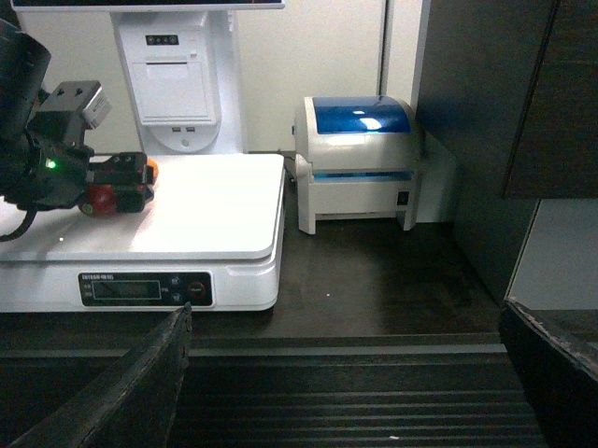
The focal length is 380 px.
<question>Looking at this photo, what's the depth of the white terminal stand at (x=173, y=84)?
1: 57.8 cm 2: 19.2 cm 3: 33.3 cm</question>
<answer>1</answer>
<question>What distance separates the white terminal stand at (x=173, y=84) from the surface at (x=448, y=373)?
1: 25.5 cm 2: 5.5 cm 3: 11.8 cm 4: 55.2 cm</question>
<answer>4</answer>
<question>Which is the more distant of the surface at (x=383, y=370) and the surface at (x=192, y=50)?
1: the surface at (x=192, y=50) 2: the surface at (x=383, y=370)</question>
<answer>1</answer>
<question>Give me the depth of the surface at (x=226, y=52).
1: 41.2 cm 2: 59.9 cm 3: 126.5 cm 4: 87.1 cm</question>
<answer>2</answer>
